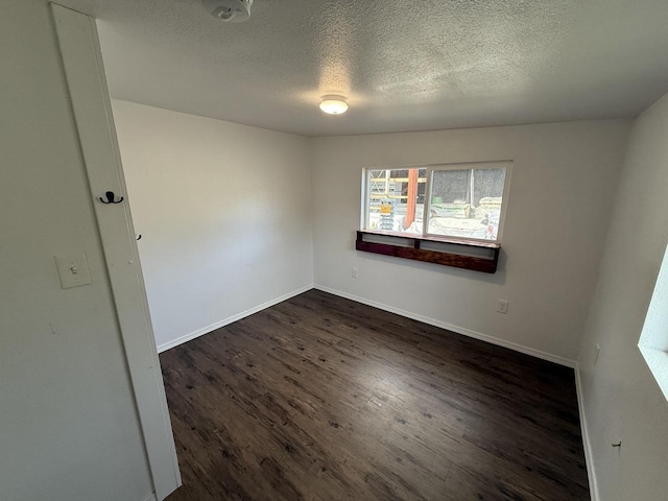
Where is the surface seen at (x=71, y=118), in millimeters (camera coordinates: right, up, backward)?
(-920, 463, -939)

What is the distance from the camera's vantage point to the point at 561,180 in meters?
2.20

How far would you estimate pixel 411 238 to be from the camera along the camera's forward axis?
3010mm

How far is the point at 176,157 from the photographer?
2381 mm

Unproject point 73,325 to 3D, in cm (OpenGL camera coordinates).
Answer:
(-99, -28, -102)

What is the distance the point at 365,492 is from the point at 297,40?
2.13 meters

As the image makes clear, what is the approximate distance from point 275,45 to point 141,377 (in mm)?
1548

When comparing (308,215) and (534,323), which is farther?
(308,215)

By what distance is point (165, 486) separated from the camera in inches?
53.5

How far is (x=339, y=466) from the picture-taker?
152 centimetres

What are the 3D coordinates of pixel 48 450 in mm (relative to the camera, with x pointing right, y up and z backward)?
(-1079, -755, -1013)

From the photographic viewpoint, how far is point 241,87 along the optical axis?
5.28ft

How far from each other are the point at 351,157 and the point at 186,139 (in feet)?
5.91

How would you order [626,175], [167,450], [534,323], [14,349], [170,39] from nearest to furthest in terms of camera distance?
1. [14,349]
2. [170,39]
3. [167,450]
4. [626,175]
5. [534,323]

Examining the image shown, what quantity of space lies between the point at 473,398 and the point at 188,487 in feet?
6.27

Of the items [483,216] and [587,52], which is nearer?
[587,52]

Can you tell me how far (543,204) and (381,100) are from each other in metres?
1.67

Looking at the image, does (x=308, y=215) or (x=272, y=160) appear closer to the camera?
(x=272, y=160)

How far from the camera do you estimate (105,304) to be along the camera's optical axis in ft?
3.55

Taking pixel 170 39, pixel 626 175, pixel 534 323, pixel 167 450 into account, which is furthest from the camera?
pixel 534 323

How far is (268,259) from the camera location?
3.40 m

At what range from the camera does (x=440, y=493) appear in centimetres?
138

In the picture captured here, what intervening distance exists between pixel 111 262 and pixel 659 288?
7.39 feet
